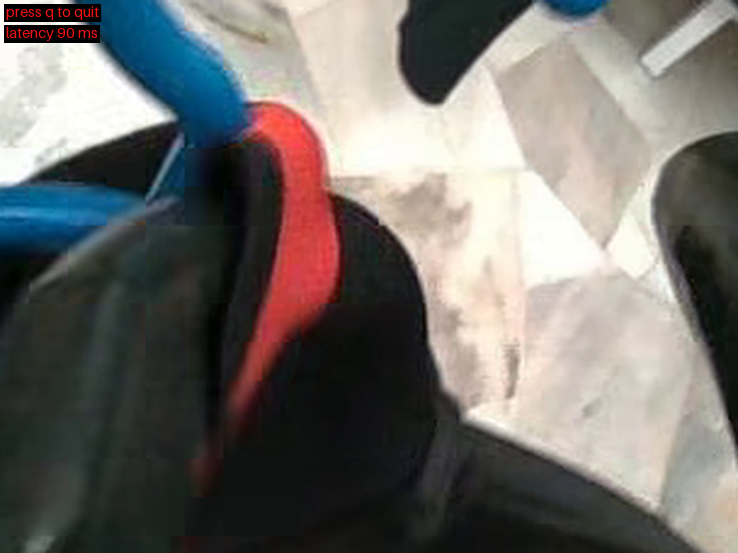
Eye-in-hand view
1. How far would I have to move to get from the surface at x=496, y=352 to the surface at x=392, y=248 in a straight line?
My estimate is 108.8cm.
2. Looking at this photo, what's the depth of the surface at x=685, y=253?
About 9.6cm from the camera.
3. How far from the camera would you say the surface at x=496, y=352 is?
About 119.9cm from the camera.
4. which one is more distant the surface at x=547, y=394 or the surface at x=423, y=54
I think the surface at x=547, y=394.
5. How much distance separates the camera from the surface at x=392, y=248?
I'd estimate 12.6cm.
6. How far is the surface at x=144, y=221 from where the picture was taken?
Somewhere near 8.0cm.
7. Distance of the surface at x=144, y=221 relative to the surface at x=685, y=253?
About 5.1cm apart.
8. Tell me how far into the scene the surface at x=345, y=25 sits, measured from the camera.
The depth is 127.2cm.
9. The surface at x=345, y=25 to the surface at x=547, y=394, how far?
53.2cm or so.
